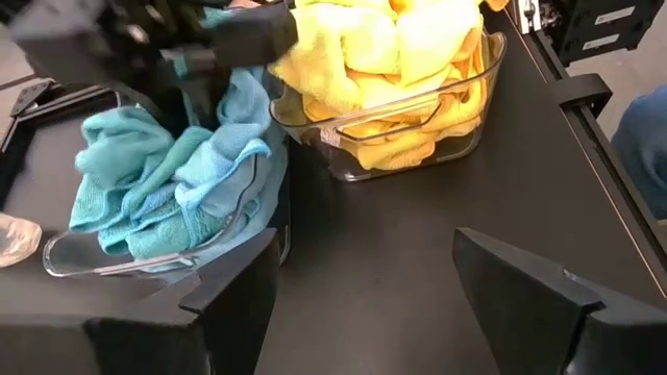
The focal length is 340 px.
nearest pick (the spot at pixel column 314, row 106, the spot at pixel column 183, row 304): the spot at pixel column 183, row 304
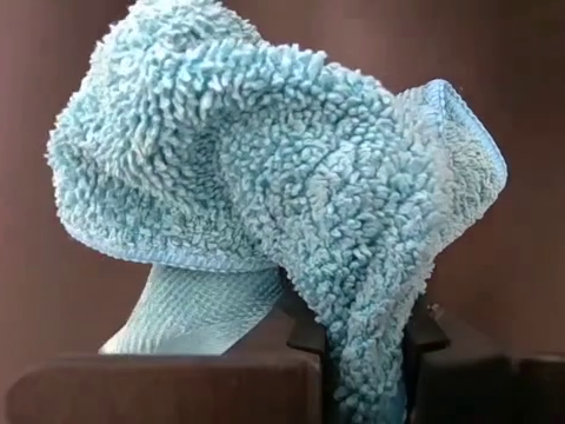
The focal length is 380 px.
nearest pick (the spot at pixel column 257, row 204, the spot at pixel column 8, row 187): the spot at pixel column 257, row 204
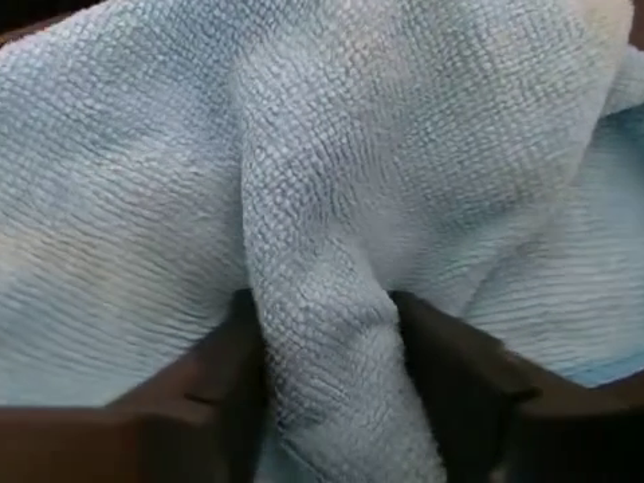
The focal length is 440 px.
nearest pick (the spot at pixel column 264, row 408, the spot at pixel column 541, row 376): the spot at pixel column 541, row 376
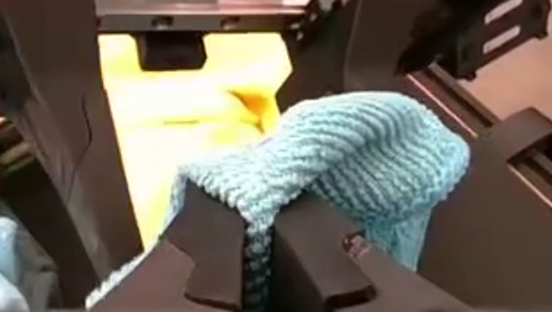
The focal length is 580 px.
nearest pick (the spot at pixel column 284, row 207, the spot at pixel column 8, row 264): the spot at pixel column 284, row 207
